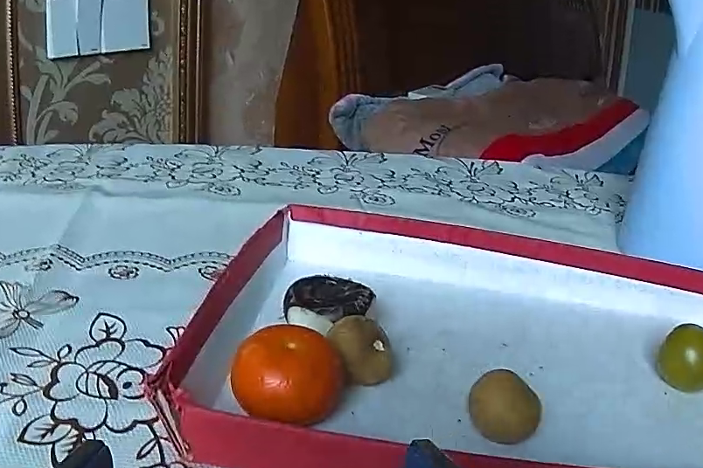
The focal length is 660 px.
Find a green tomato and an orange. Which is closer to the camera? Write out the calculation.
Green tomato: at (687, 357), depth ≈ 26.9 cm
Orange: at (288, 375), depth ≈ 24.0 cm
Depths: 24.0 < 26.9
Closer to the camera: orange
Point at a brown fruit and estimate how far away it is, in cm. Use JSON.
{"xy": [362, 350], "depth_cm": 27.3}
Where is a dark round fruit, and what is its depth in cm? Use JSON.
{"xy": [329, 298], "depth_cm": 30.5}
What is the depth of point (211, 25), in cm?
109.7
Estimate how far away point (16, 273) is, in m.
0.368
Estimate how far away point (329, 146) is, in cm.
121.7
